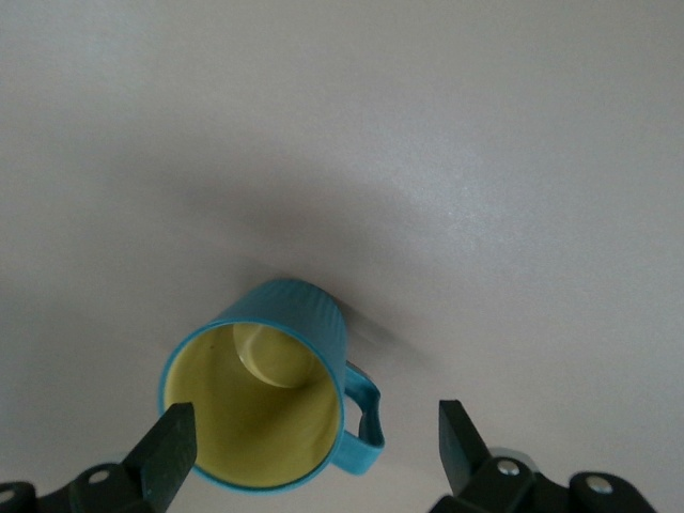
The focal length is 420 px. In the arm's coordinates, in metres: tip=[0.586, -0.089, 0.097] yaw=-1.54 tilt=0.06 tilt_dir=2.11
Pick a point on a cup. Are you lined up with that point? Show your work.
Cup: pixel (264, 373)
Spot straight below the gripper: (334, 327)
Gap right in the image ≈ -0.047 m
Gap up in the image ≈ -0.032 m
Image right, in the arm's axes = (cos(yaw), sin(yaw)) = (cos(-1.54), sin(-1.54)) = (0.031, -1.000)
Image up, in the arm's axes = (-sin(yaw), cos(yaw)) = (1.000, 0.031)
Move = gap right * image right + gap up * image up = -0.047 * (0.031, -1.000) + (-0.032) * (1.000, 0.031) = (-0.033, 0.046) m
Target = tip + move = (0.586, -0.089) + (-0.033, 0.046) = (0.553, -0.043) m
Length of the move = sqrt((-0.033)^2 + 0.046^2) = 0.057 m
Lined up (within 0.02 m)? 0.057 >= 0.02, so no
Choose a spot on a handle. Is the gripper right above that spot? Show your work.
Handle: pixel (359, 451)
Spot straight below the gripper: (334, 327)
Gap right in the image ≈ 0.017 m
Gap up in the image ≈ -0.035 m
Image right, in the arm's axes = (cos(yaw), sin(yaw)) = (cos(-1.54), sin(-1.54)) = (0.031, -1.000)
Image up, in the arm's axes = (-sin(yaw), cos(yaw)) = (1.000, 0.031)
Move = gap right * image right + gap up * image up = 0.017 * (0.031, -1.000) + (-0.035) * (1.000, 0.031) = (-0.034, -0.018) m
Target = tip + move = (0.586, -0.089) + (-0.034, -0.018) = (0.552, -0.107) m
Length of the move = sqrt((-0.034)^2 + (-0.018)^2) = 0.038 m
Lined up (within 0.02 m)? 0.038 >= 0.02, so no
